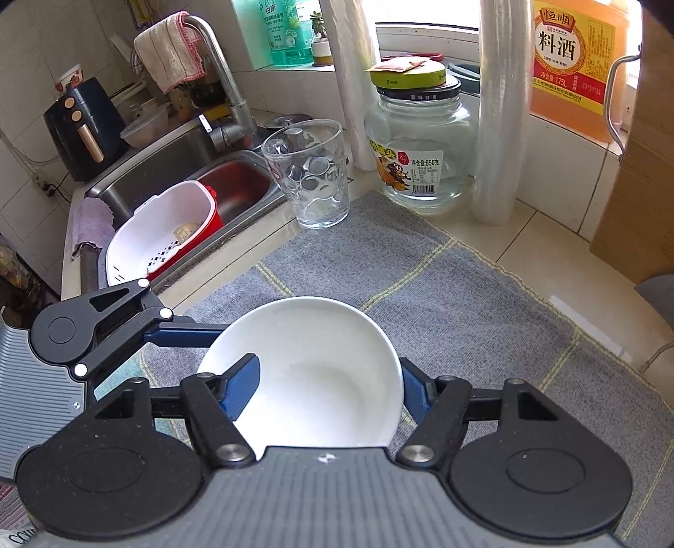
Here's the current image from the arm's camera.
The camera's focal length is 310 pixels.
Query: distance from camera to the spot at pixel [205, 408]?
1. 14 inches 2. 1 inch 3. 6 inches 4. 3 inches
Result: 4. 3 inches
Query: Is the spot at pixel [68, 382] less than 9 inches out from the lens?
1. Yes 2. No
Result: 1. Yes
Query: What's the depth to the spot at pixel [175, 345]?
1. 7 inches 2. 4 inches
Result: 1. 7 inches
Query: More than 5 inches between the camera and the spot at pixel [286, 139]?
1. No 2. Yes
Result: 2. Yes
